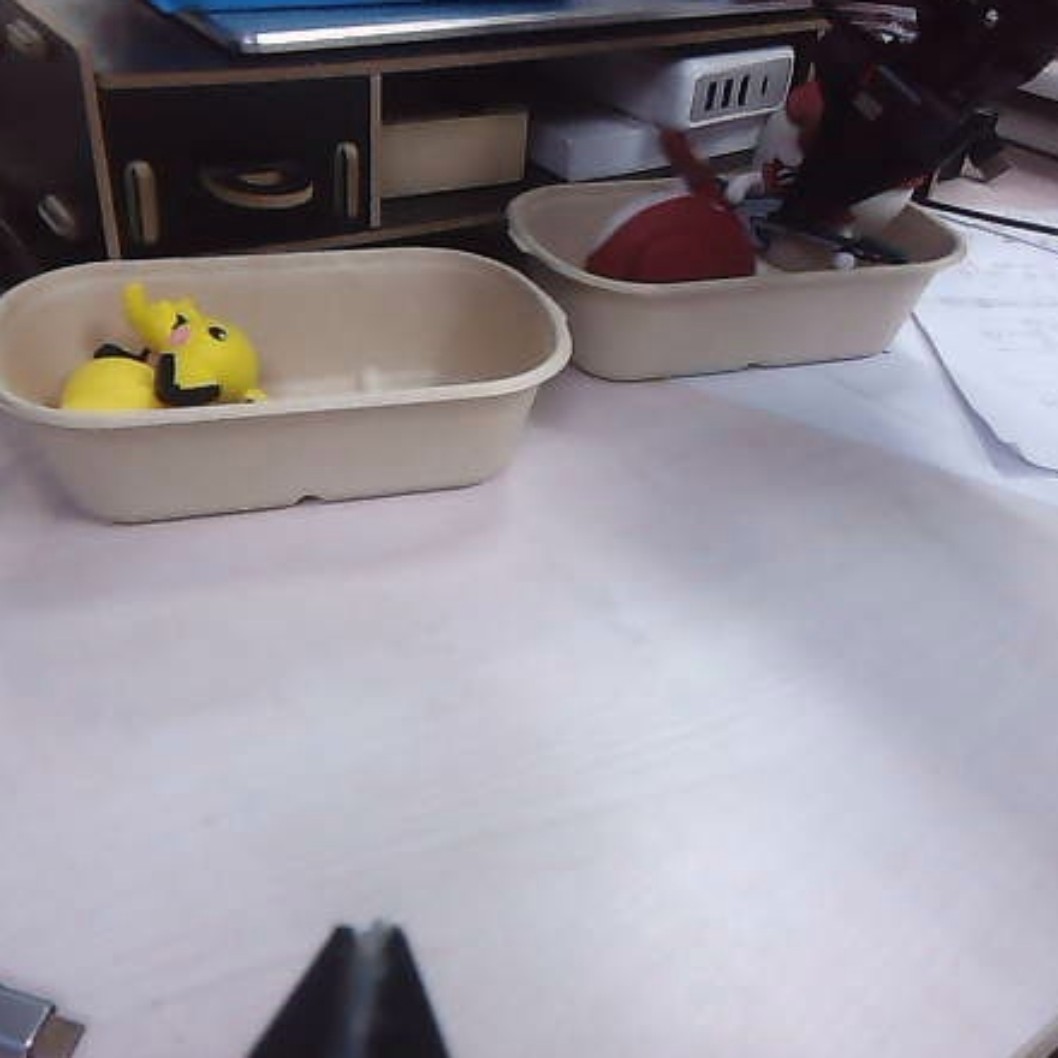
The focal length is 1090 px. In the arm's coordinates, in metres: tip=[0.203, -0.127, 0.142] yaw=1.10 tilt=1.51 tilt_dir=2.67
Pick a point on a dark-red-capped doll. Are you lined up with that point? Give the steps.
Dark-red-capped doll: at (667, 241)
Where the gripper would land if it went straight down: below the image
Offset right in the image ≈ 0.078 m
Offset up in the image ≈ 0.343 m
Image right, in the arm's axes = (cos(yaw), sin(yaw)) = (cos(1.10), sin(1.10)) = (0.454, 0.891)
Image up, in the arm's axes = (-sin(yaw), cos(yaw)) = (-0.891, 0.454)
Move = offset right × image right + offset up × image up = 0.078 × (0.454, 0.891) + 0.343 × (-0.891, 0.454) = (-0.270, 0.225) m
Goal = tip + move = (0.203, -0.127) + (-0.270, 0.225) = (-0.067, 0.098) m
Distance to move = √((-0.270)² + 0.225²) = 0.351 m
Lined up (within 0.02 m)? 0.351 ≥ 0.02, so no
